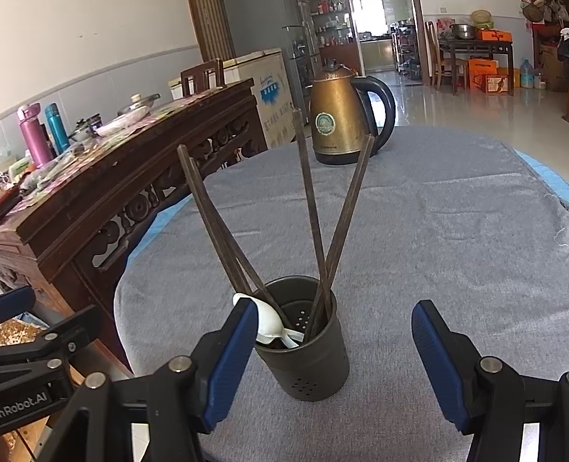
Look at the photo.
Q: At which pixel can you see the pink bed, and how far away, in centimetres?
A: There isn't a pink bed in this view.
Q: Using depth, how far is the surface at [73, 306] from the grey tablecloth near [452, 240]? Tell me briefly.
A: Roughly 65.1 cm.
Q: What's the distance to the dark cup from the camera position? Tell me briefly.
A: The camera is 21.4 cm from the dark cup.
